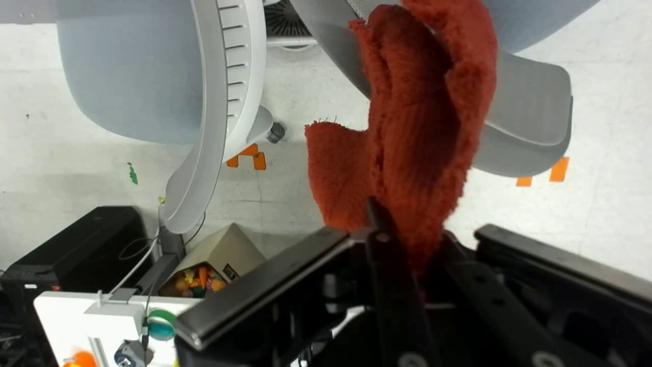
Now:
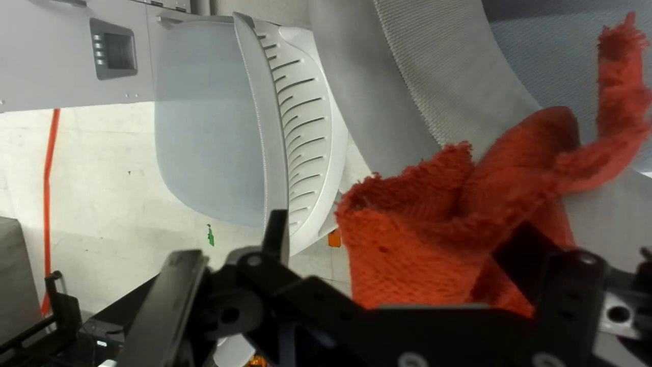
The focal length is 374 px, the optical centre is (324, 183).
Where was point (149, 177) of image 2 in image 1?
[53, 118]
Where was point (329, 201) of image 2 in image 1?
[254, 108]
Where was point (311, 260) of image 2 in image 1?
[239, 185]
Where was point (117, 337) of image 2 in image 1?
[49, 276]
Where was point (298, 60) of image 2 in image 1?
out of view
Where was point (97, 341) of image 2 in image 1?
[24, 285]
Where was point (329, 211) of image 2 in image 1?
[255, 118]
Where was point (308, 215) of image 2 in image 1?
[236, 122]
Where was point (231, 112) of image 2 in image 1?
[146, 28]
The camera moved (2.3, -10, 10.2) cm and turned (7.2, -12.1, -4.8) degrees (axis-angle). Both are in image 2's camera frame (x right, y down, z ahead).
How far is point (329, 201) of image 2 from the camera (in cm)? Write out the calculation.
In image 1: (254, 108)
Lens distortion: small
With the camera's turn undone = (254, 108) rotated by (-7.2, 12.1, 4.8) degrees = (339, 155)
Parallax in y = 155 - 201 = -46 px
Pixels from centre = 155 - 183 = -28 px
Depth = (focal length · move down - pixels from centre · move ahead) / parallax = (374 · (-10) - (-28) · 10.2) / (-46) = (-3740 - (-285.6)) / (-46) = -3454.4 / (-46) = 75.1 cm
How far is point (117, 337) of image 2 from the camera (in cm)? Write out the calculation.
In image 1: (49, 276)
Lens distortion: small
With the camera's turn undone = (49, 276) rotated by (-7.2, 12.1, 4.8) degrees = (141, 295)
Parallax in y = 295 - 337 = -42 px
Pixels from centre = 295 - 183 = 112 px
Depth = (focal length · move down - pixels from centre · move ahead) / parallax = (374 · (-10) - 112 · 10.2) / (-42) = (-3740 - 1142.4) / (-42) = -4882.4 / (-42) = 116.2 cm
